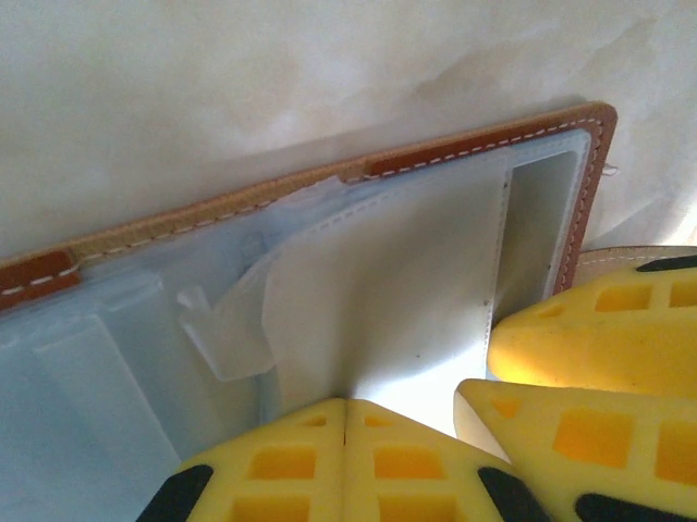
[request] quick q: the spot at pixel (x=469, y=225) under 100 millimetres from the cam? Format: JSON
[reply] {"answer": true}
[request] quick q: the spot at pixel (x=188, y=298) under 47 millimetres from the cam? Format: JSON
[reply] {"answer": false}
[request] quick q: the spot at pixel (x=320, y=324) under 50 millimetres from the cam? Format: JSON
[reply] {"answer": false}
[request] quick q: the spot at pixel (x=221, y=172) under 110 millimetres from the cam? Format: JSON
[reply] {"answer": true}
